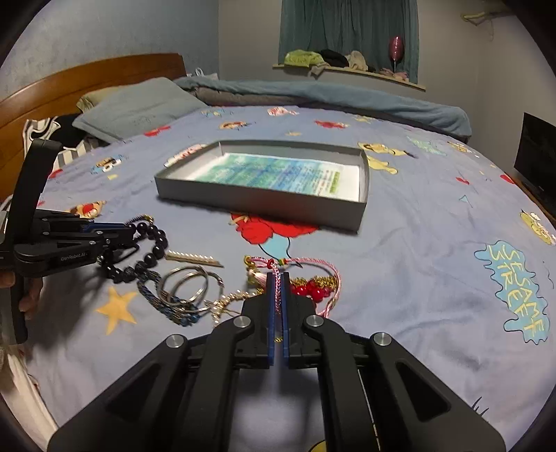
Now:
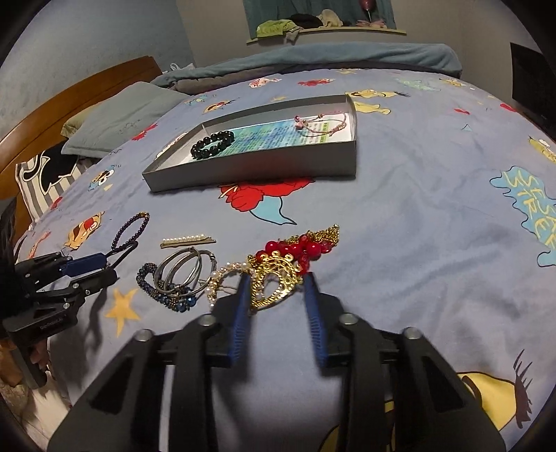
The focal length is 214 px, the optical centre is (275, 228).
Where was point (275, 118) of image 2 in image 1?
[289, 155]
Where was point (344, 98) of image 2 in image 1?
[359, 152]
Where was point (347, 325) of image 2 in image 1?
on the gripper
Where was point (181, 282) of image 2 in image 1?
[186, 298]
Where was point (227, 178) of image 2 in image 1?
[239, 206]
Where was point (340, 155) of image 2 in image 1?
[349, 212]
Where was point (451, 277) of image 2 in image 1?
[426, 332]
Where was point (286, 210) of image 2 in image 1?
[293, 251]
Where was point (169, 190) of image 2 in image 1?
[178, 200]
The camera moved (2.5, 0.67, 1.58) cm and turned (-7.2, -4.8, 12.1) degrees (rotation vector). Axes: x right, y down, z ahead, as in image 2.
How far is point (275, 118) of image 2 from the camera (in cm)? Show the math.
Match in image 1: (289, 155)
Lens distortion: too large to triangulate
Depth ≈ 34.4 cm
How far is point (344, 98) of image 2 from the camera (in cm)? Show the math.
Match in image 1: (359, 152)
Lens distortion: too large to triangulate
Depth ≈ 28.6 cm
